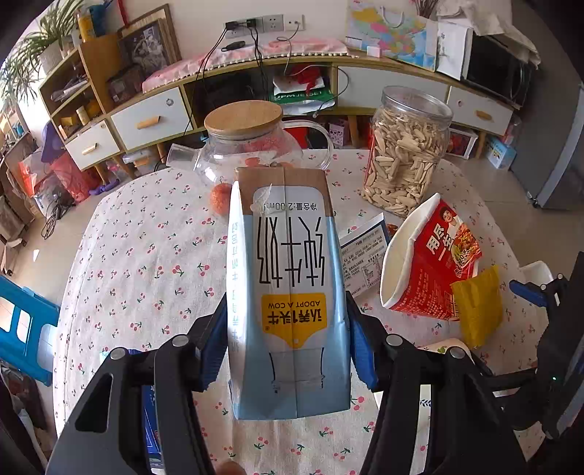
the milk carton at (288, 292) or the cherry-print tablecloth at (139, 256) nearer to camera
The milk carton, it seems.
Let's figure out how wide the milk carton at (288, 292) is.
Approximately 5.1cm.
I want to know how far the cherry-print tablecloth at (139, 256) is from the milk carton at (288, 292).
Estimated: 27.3cm.
